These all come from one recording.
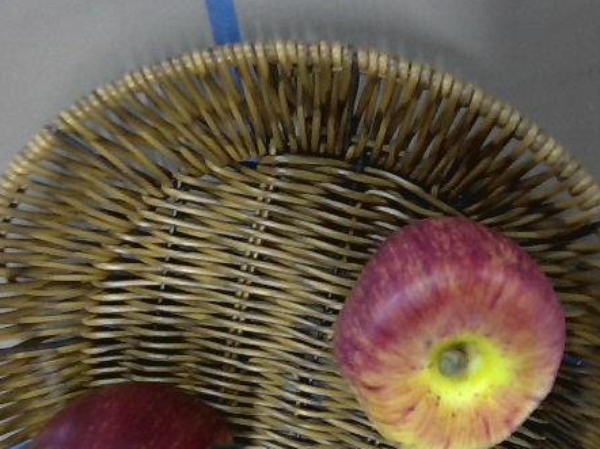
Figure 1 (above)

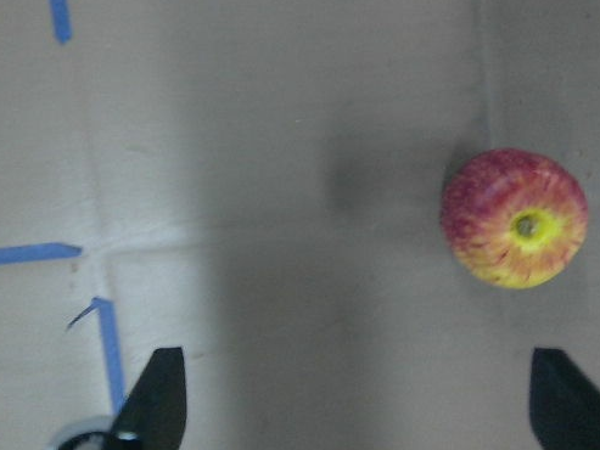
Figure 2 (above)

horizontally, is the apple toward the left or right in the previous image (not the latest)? Right.
